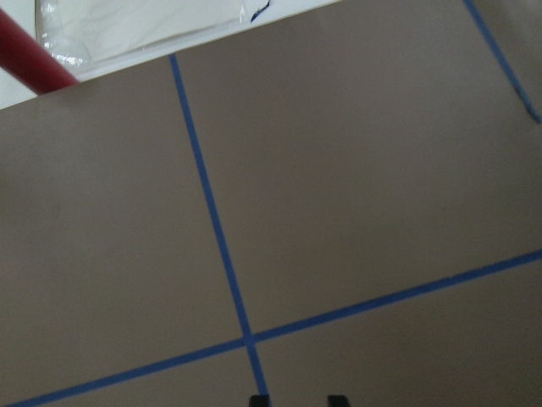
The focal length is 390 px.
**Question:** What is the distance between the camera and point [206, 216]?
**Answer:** 18.8 inches

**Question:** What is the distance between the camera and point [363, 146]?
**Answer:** 18.9 inches

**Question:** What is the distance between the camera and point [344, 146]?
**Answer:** 19.0 inches

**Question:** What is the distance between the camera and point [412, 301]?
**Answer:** 16.9 inches

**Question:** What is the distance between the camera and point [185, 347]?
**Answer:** 17.4 inches

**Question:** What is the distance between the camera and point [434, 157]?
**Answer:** 18.4 inches

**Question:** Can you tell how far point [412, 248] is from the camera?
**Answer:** 17.5 inches

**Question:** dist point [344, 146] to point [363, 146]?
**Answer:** 0.9 inches

